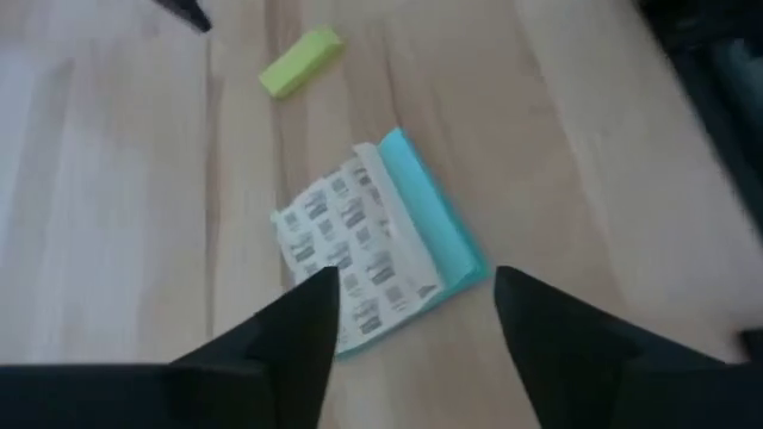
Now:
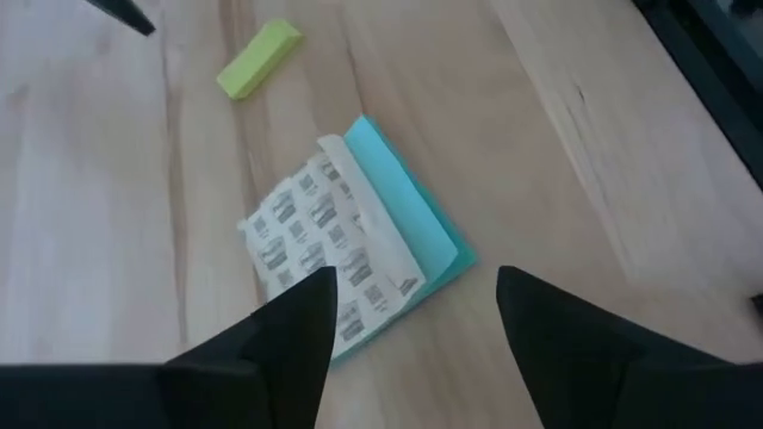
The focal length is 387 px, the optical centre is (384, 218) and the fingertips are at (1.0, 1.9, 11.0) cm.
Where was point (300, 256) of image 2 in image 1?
[327, 252]
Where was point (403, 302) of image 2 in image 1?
[420, 304]
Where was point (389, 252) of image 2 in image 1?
[411, 257]
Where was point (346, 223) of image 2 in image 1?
[373, 226]
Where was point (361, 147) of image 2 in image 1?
[393, 158]
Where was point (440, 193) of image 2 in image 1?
[462, 208]
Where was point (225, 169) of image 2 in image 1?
[261, 163]
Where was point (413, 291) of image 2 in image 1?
[430, 295]
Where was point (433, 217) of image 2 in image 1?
[454, 230]
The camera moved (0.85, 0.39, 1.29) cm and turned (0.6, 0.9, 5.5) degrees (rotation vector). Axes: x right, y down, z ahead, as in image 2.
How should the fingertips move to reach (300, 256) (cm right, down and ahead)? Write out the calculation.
Same point in image 1: (327, 252)
Lens distortion: small
With the camera's turn undone = (327, 252) rotated by (-0.6, -0.9, -5.5) degrees = (324, 262)
Disparity in x = 324 - 300 = 24 px
Pixels from centre = 324 - 384 = -60 px
Depth = (focal length * move right - pixels from centre * move ahead) / disparity = (387 * 0.85 - (-60) * 1.29) / 24 = (328.95 - (-77.4)) / 24 = 406.35 / 24 = 16.9 cm
Right of the camera = (x - centre x) * depth / focal length = (300 - 384) * 16.9 / 387 = -3.7 cm
Down from the camera = (y - centre y) * depth / focal length = (256 - 218) * 16.9 / 387 = 1.7 cm
From the fingertips = (right, down, depth) - fingertips = (-3.7, 1.7, 16.9) - (1.0, 1.9, 11.0) = (-4.7, -0.2, 5.9) cm
Between the fingers? no
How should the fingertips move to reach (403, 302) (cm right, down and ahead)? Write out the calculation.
Same point in image 1: (420, 304)
Lens distortion: small
With the camera's turn undone = (420, 304) rotated by (-0.6, -0.9, -5.5) degrees = (422, 305)
Disparity in x = 422 - 403 = 19 px
Pixels from centre = 422 - 384 = 38 px
Depth = (focal length * move right - pixels from centre * move ahead) / disparity = (387 * 0.85 - 38 * 1.29) / 19 = (328.95 - 49.02) / 19 = 279.93 / 19 = 14.7 cm
Right of the camera = (x - centre x) * depth / focal length = (403 - 384) * 14.7 / 387 = 0.7 cm
Down from the camera = (y - centre y) * depth / focal length = (302 - 218) * 14.7 / 387 = 3.2 cm
From the fingertips = (right, down, depth) - fingertips = (0.7, 3.2, 14.7) - (1.0, 1.9, 11.0) = (-0.3, 1.3, 3.7) cm
Between the fingers? no
